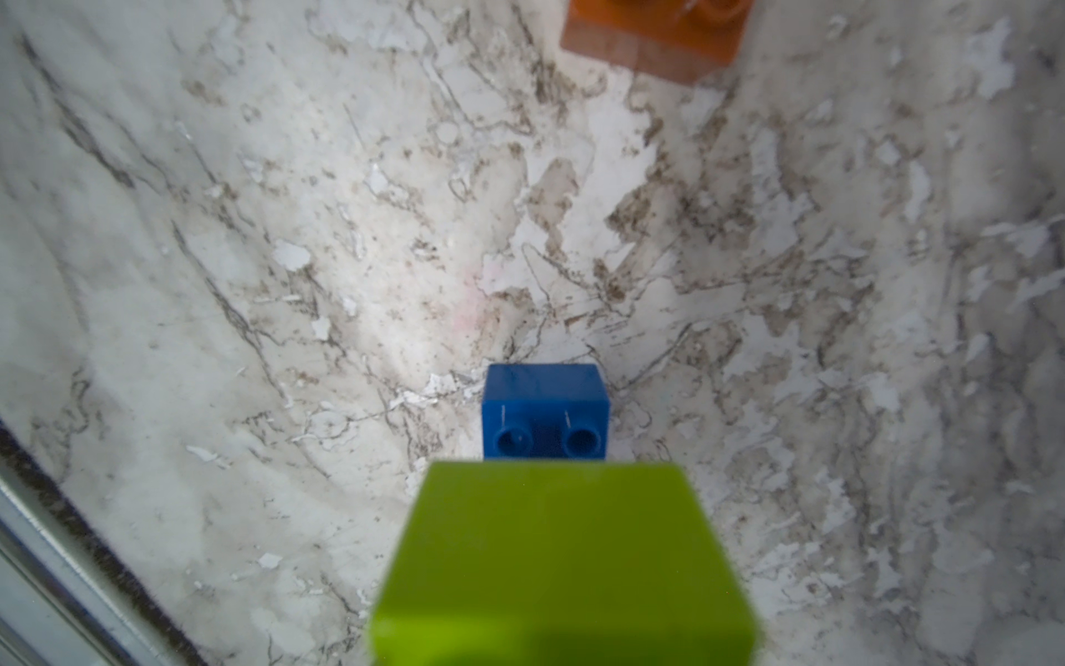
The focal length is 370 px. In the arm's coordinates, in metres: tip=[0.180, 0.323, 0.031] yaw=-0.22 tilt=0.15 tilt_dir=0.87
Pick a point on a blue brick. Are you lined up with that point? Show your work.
Blue brick: pixel (545, 411)
Where the gripper would land: (532, 471)
Gap right in the picture ≈ 0.002 m
Gap up in the picture ≈ 0.031 m
Picture right, in the arm's axes = (cos(yaw), sin(yaw)) = (cos(-0.22), sin(-0.22)) = (0.976, -0.218)
Picture up, in the arm's axes = (-sin(yaw), cos(yaw)) = (0.218, 0.976)
Move = gap right · picture right + gap up · picture up = 0.002 · (0.976, -0.218) + 0.031 · (0.218, 0.976) = (0.009, 0.030) m
Target = tip + move = (0.180, 0.323) + (0.009, 0.030) = (0.189, 0.353) m
Distance to move = √(0.009² + 0.030²) = 0.031 m
Lined up (within 0.02 m)? 0.031 ≥ 0.02, so no
